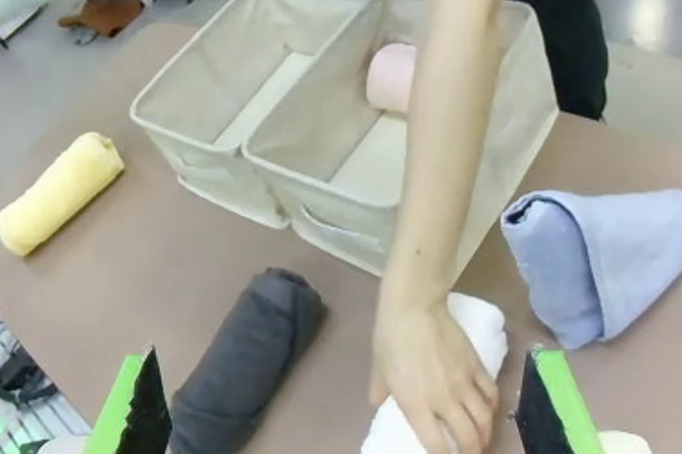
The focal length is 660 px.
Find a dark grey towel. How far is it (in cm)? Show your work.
Pixel: (265, 335)
Endpoints: (208, 346), (275, 390)
Span in pixels = √((275 - 208)² + (390 - 346)²) = 80 px
Actual span ≈ 7.7 cm
Depth = focal length · actual span / span in pixels = 660 · 7.7 / 80 = 63.5 cm
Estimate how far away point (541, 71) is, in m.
0.655
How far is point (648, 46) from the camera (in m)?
1.912
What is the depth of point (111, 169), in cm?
94.2
